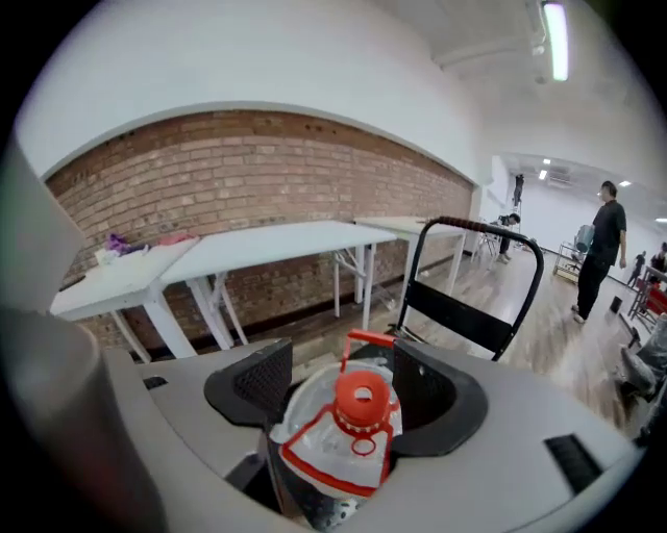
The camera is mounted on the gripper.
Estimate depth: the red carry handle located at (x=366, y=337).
9.0 inches
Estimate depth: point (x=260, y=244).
20.0 inches
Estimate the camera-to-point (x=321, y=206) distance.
40.1 inches
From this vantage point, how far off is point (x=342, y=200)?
42.4 inches
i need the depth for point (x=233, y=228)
31.0 inches
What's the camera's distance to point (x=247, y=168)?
28.2 inches
